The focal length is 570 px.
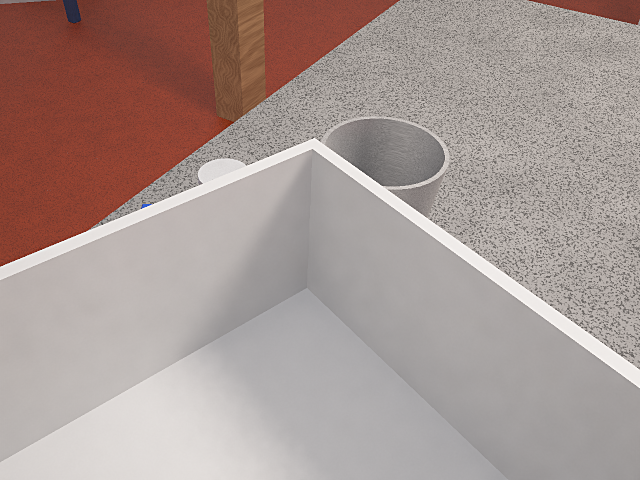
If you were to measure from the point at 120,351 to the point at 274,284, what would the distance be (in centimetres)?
10.6

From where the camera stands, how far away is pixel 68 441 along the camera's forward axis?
0.315 m

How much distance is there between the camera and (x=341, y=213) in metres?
0.331

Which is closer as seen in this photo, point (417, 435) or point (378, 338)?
point (417, 435)

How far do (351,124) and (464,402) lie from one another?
19.2cm

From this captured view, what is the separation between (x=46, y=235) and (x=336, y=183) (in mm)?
1222

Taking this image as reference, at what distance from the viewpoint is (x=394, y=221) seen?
0.294 meters

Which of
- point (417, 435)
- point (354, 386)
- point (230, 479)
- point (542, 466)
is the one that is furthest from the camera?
point (354, 386)

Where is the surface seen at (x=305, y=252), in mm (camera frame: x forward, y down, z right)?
(380, 8, -10)

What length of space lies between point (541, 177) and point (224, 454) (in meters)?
0.372

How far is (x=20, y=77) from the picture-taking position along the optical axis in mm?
1904

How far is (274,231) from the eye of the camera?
0.346 metres

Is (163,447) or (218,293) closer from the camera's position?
(163,447)

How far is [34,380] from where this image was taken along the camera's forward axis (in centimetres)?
28.8

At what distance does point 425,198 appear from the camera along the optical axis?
0.351 meters

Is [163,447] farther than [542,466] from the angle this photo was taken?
Yes

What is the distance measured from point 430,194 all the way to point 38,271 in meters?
0.221

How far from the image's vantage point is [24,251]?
1.311 m

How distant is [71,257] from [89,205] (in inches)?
50.03

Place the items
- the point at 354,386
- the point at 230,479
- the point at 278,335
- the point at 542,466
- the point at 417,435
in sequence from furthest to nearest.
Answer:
the point at 278,335
the point at 354,386
the point at 417,435
the point at 230,479
the point at 542,466

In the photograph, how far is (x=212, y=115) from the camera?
1.780 meters

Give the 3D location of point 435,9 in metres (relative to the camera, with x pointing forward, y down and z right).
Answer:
(0.811, -0.326, 0.163)

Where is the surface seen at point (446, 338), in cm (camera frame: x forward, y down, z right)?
(30.1, 5.2, 6.6)
